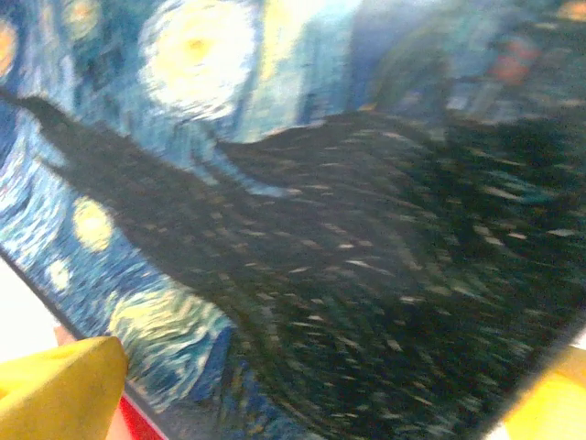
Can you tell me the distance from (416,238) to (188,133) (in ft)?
0.18

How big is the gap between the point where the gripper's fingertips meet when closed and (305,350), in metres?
0.02

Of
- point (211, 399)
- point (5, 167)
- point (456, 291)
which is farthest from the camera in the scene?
point (5, 167)

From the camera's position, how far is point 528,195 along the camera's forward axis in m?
0.06

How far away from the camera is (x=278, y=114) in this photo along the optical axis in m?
0.07

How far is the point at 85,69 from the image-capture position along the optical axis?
92 mm

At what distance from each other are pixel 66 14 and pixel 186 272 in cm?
7.6

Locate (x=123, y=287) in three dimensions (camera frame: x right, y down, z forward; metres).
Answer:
(-0.045, 0.017, 0.093)

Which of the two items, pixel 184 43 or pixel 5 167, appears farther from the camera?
pixel 5 167

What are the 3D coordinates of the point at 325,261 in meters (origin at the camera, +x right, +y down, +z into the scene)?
(0.006, 0.008, 0.072)

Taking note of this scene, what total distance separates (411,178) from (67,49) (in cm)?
9.5

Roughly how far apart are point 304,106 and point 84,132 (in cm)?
6.3

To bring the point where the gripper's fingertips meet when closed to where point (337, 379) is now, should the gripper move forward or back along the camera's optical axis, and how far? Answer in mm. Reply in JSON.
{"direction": "back", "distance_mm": 20}

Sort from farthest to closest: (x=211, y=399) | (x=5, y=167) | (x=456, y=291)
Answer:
(x=5, y=167), (x=211, y=399), (x=456, y=291)

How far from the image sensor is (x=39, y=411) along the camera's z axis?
0.06 meters

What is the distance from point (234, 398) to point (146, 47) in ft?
0.28

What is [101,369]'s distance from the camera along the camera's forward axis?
0.08m

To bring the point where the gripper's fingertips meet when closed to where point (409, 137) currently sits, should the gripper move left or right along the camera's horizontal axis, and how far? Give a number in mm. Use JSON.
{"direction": "right", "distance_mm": 18}

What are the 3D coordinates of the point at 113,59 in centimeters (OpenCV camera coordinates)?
(-4.6, -4.0, 8.8)

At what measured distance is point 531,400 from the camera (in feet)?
0.25

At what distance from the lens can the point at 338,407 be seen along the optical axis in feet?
0.24

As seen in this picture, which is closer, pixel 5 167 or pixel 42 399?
pixel 42 399

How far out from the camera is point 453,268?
2.47 inches

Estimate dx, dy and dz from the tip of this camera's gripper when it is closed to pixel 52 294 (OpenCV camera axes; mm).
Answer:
(-74, -13, 12)

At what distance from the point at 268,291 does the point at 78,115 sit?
0.07 metres

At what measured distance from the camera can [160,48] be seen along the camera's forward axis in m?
0.08

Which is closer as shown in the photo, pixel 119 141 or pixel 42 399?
pixel 42 399
